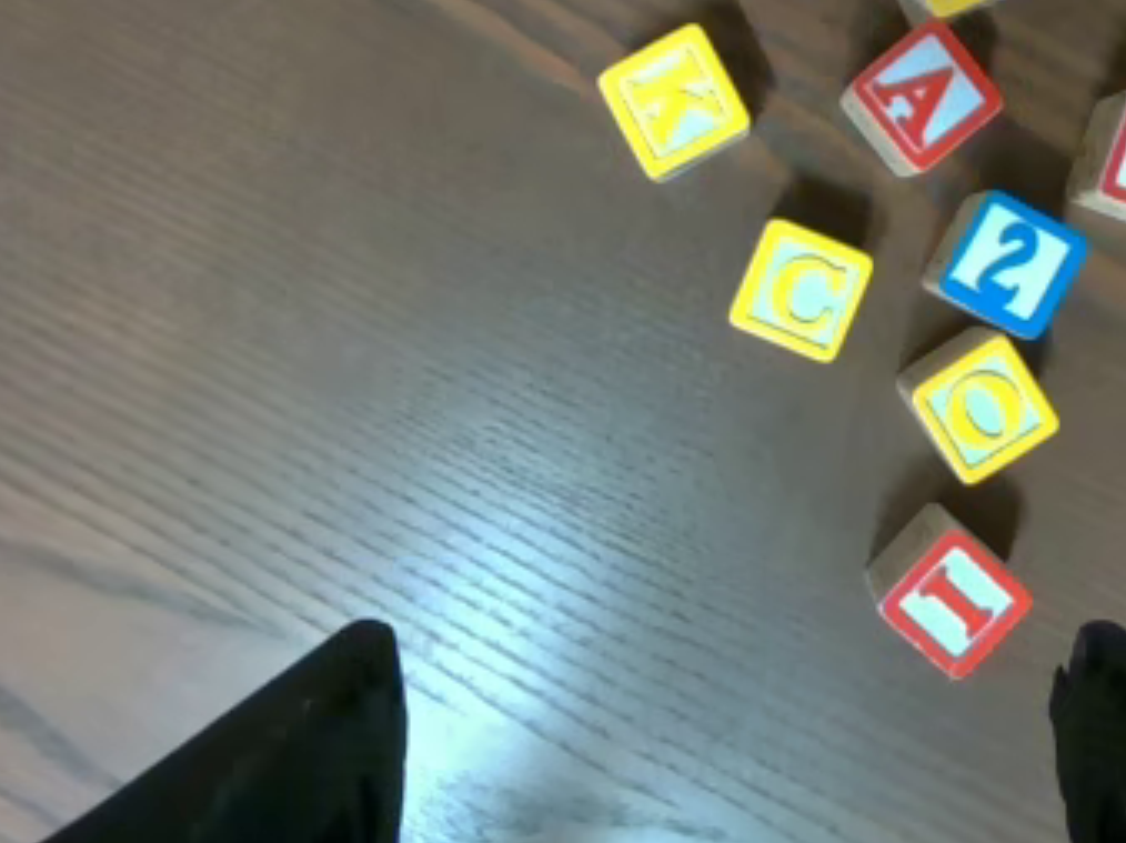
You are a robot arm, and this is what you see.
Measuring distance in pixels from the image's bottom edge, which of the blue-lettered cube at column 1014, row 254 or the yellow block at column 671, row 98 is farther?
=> the yellow block
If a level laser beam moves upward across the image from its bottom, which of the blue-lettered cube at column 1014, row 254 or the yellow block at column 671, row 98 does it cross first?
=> the blue-lettered cube
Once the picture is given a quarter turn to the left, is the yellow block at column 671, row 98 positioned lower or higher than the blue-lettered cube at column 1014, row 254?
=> lower
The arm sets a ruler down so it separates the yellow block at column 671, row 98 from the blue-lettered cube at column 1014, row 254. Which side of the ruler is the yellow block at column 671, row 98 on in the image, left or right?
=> left
